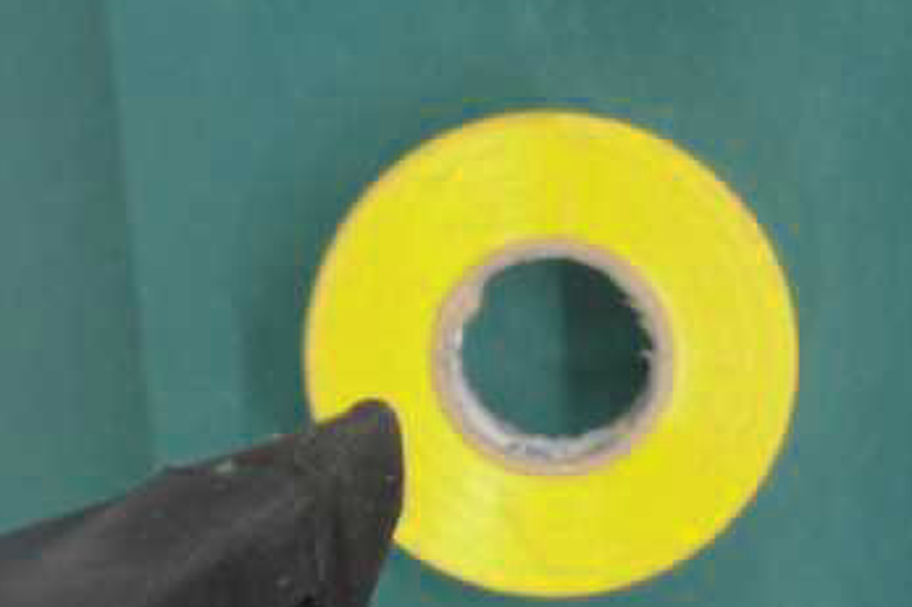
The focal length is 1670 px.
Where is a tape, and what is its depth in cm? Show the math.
Position in the image: (537, 516)
Endpoints: (424, 149), (690, 556)
Size in the image = √((690 - 424)² + (556 - 149)²) = 486 px
Actual size ≈ 7.4 cm
Depth = focal length × actual size / size in the image = 1670 × 7.4 / 486 = 25.4 cm
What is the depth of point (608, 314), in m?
0.27
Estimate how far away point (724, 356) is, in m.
0.26
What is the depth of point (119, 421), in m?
0.27
